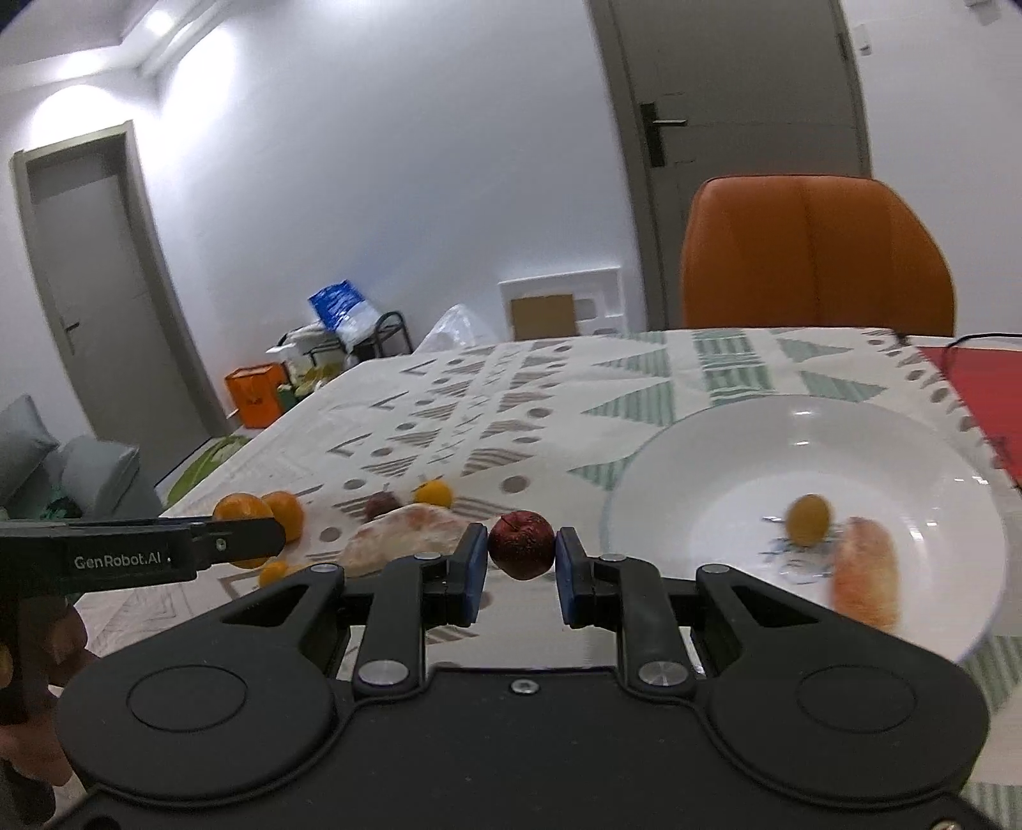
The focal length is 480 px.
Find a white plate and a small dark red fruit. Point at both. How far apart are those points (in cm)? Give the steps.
White plate: pixel (754, 447), depth ≈ 26.6 cm
Small dark red fruit: pixel (521, 543), depth ≈ 12.4 cm
Offset in the image plane ≈ 14.1 cm
Depth offset = 26.6 − 12.4 = 14.2 cm
Straight-line distance = √(offset in the image plane² + depth offset²) = √(14.1² + 14.2²) = 20.0 cm
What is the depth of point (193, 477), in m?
2.125
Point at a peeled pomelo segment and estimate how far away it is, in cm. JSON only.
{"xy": [402, 538], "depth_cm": 27.6}
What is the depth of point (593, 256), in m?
1.669
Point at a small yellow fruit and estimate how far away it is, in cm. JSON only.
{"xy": [810, 519], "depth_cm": 20.5}
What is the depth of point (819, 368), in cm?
36.4
